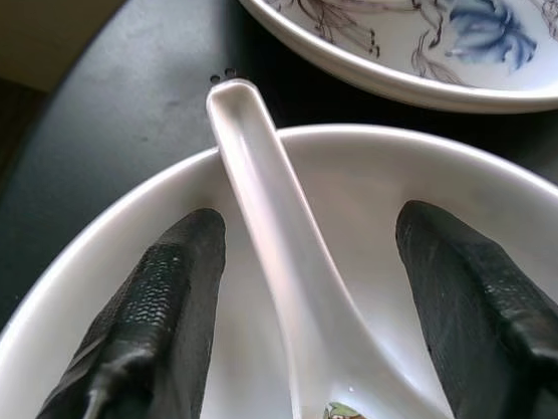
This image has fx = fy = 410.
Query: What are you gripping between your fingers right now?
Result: You aren't gripping anything; your two fingers are apart, on either side of the spoon.
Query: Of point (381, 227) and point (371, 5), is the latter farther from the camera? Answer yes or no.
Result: yes
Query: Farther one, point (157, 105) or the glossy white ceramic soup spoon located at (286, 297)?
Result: point (157, 105)
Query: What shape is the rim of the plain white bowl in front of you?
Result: Round
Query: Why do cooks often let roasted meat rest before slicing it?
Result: Resting helps the meat keep more of its juices when it is cut.
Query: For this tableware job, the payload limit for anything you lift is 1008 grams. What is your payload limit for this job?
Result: 1008 grams
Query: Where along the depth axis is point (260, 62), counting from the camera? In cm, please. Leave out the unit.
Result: 15.7
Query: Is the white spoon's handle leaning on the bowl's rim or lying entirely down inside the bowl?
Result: Leaning on the rim
